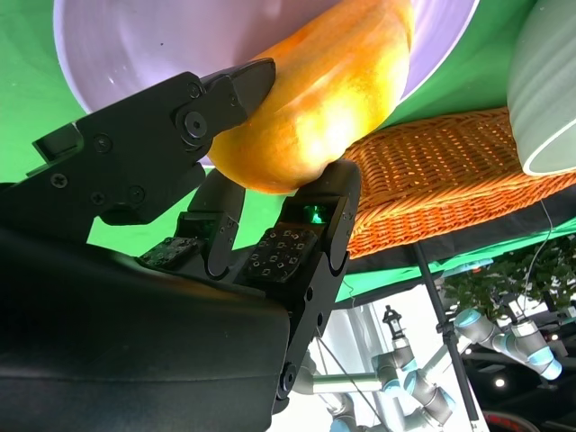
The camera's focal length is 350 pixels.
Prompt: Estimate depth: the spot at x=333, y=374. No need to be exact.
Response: ~146 centimetres

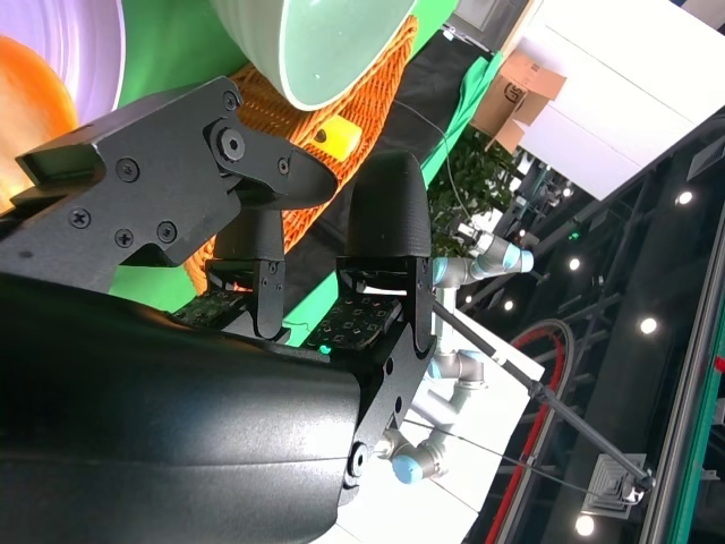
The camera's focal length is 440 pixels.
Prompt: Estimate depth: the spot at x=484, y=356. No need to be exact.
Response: ~184 centimetres

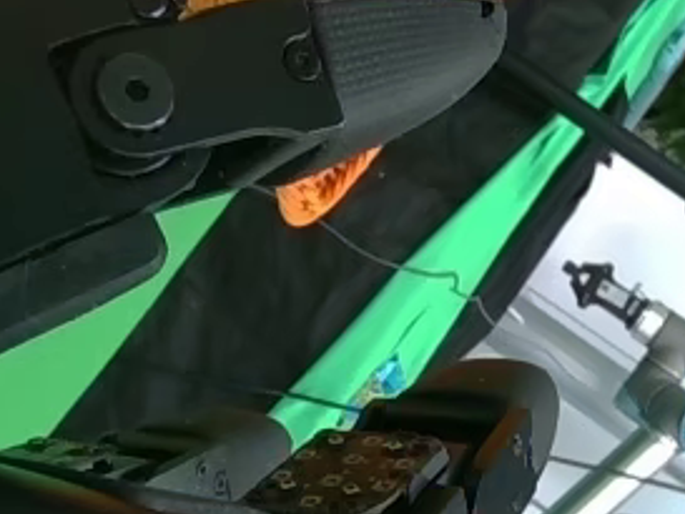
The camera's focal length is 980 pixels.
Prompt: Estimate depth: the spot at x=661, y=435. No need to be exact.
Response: ~147 centimetres

